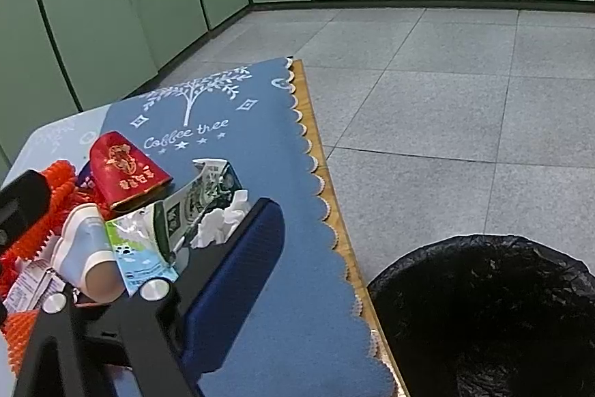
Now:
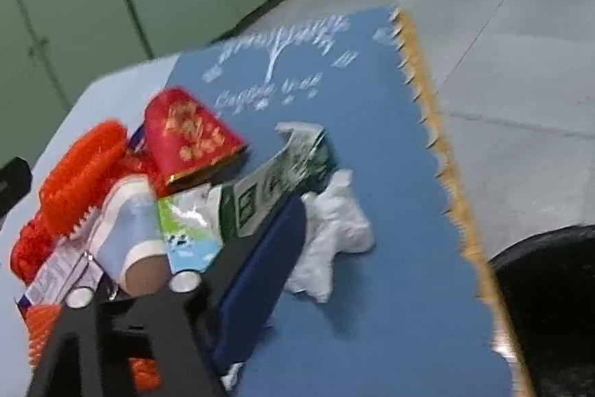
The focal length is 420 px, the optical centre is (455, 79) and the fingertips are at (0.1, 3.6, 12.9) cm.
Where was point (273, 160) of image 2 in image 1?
[190, 185]
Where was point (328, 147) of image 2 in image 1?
[232, 176]
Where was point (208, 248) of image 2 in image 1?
[146, 255]
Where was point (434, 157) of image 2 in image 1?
[316, 180]
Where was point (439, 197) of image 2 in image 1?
[318, 210]
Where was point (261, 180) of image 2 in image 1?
[183, 200]
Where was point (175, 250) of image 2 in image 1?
[122, 257]
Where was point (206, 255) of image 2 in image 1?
[145, 260]
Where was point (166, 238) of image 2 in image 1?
[114, 249]
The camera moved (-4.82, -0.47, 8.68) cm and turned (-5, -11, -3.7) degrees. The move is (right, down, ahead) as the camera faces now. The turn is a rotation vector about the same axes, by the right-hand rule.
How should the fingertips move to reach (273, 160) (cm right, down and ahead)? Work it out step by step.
Same point in image 1: (190, 185)
Lens distortion: too large to triangulate
Estimated depth ≈ 26.7 cm
Right of the camera ≈ -12.5 cm
Down from the camera ≈ 5.6 cm
From the fingertips = (right, down, depth) − fingertips = (-12.5, 5.6, 26.7) − (0.1, 3.6, 12.9) = (-12.6, 2.0, 13.8) cm
If I closed now, would that point be between the fingertips? no
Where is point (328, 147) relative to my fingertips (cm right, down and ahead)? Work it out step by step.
Same point in image 1: (232, 176)
Lens distortion: too large to triangulate
Estimated depth ≈ 32.3 cm
Right of the camera ≈ -10.1 cm
Down from the camera ≈ 5.5 cm
From the fingertips = (right, down, depth) − fingertips = (-10.1, 5.5, 32.3) − (0.1, 3.6, 12.9) = (-10.2, 1.9, 19.4) cm
If I closed now, would that point be between the fingertips? no
